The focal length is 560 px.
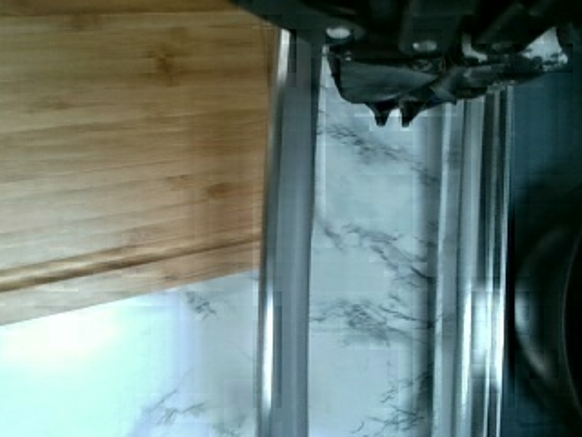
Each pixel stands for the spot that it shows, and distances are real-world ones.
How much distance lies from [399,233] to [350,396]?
10.2cm

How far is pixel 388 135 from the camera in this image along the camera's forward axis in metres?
0.347

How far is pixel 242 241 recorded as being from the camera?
11.51 inches

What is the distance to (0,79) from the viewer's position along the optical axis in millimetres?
250

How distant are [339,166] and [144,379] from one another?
0.160 metres

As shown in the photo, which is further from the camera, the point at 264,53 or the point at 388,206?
the point at 388,206

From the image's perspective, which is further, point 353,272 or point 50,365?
point 353,272

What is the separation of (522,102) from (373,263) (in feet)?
0.437

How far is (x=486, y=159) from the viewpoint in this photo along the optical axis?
31.9 cm

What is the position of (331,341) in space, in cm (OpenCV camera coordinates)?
(2.4, 7.2, 33.0)

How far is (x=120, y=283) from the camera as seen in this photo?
269 millimetres

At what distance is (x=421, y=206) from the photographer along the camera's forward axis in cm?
35.5

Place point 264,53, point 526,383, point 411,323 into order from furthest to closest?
point 411,323 → point 526,383 → point 264,53

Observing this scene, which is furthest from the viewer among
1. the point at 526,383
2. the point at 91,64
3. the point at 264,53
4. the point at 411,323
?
the point at 411,323

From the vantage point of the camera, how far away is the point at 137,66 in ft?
0.894

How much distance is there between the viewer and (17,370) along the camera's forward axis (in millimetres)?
270

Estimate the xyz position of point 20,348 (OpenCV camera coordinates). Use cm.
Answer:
(-12.8, 6.2, 27.0)

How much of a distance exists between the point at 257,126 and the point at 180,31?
60 millimetres

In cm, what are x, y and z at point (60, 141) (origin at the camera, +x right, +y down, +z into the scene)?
(-10.6, -3.6, 26.0)

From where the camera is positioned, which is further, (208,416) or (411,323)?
(411,323)

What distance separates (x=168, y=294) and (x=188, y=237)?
0.035 m

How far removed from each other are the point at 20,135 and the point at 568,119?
31.3 cm

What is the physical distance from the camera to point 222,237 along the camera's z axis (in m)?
0.289
